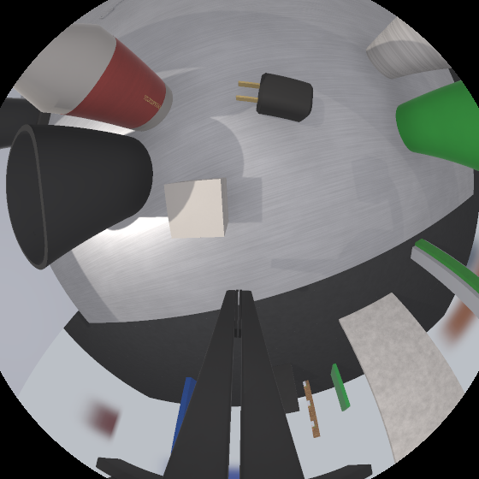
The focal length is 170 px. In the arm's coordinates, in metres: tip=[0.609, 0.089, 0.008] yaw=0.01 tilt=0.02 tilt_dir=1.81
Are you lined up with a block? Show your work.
Block: at (198, 208)
Spot straight below the gripper: (239, 261)
Gap right in the picture: about -0.025 m
Gap up in the picture: about 0.055 m
Picture right, in the arm's axes = (cos(yaw), sin(yaw)) = (cos(0.01), sin(0.01)) = (1.000, 0.010)
Picture up, in the arm's axes = (-sin(yaw), cos(yaw)) = (-0.010, 1.000)
Move = gap right * picture right + gap up * picture up = -0.025 * (1.000, 0.010) + 0.055 * (-0.010, 1.000) = (-0.026, 0.055) m
Goal = tip + move = (0.609, 0.089) + (-0.026, 0.055) = (0.583, 0.144) m
Distance to move = sqrt((-0.026)^2 + 0.055^2) = 0.061 m
Lined up (within 0.02 m)? 0.061 >= 0.02, so no
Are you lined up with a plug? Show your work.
Plug: at (280, 97)
Spot straight below the gripper: (239, 261)
Gap right in the picture: about 0.023 m
Gap up in the picture: about 0.128 m
Picture right, in the arm's axes = (cos(yaw), sin(yaw)) = (cos(0.01), sin(0.01)) = (1.000, 0.010)
Picture up, in the arm's axes = (-sin(yaw), cos(yaw)) = (-0.010, 1.000)
Move = gap right * picture right + gap up * picture up = 0.023 * (1.000, 0.010) + 0.128 * (-0.010, 1.000) = (0.022, 0.128) m
Goal = tip + move = (0.609, 0.089) + (0.022, 0.128) = (0.631, 0.217) m
Distance to move = sqrt(0.022^2 + 0.128^2) = 0.130 m
Lined up (within 0.02 m)? 0.130 >= 0.02, so no
